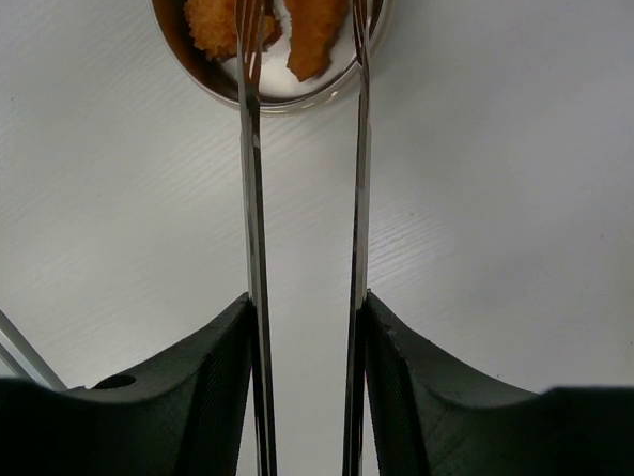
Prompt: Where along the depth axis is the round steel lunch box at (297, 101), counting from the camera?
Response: ~23.0cm

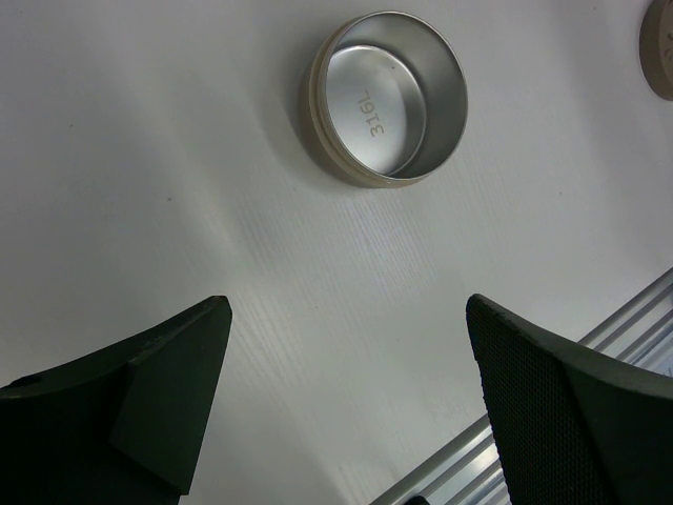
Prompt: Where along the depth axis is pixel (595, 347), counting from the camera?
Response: ~44.3cm

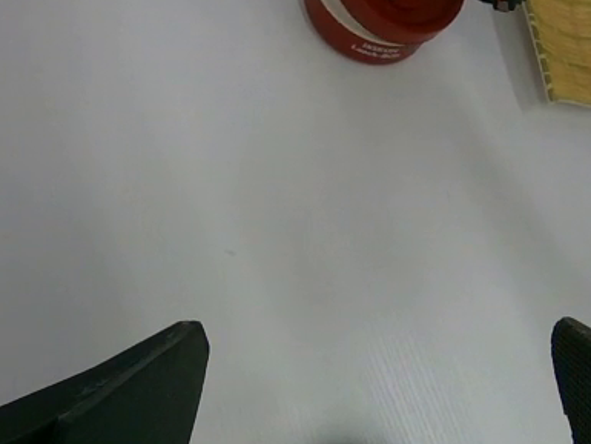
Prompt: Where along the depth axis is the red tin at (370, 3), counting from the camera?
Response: ~44.7cm

